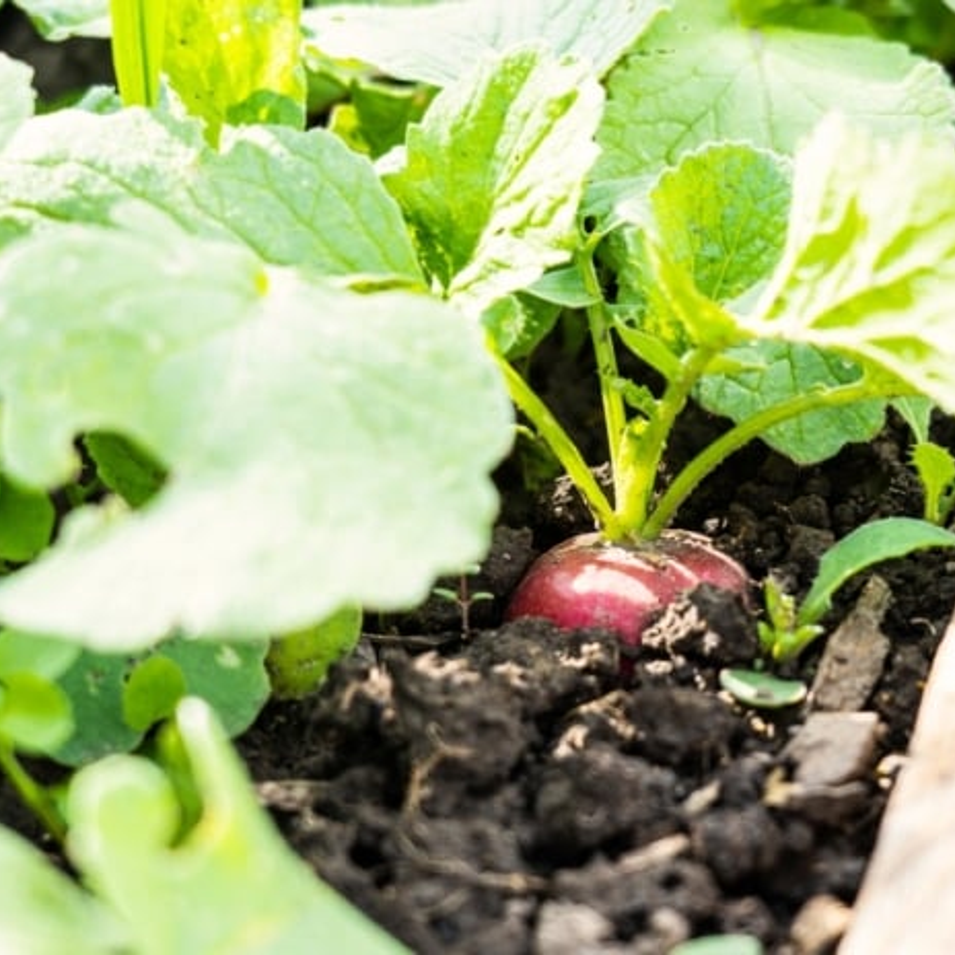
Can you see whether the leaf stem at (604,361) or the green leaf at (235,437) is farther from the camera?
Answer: leaf stem
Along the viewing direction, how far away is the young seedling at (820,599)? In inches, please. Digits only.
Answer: 15.9
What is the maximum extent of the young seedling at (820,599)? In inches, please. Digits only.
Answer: 1.4
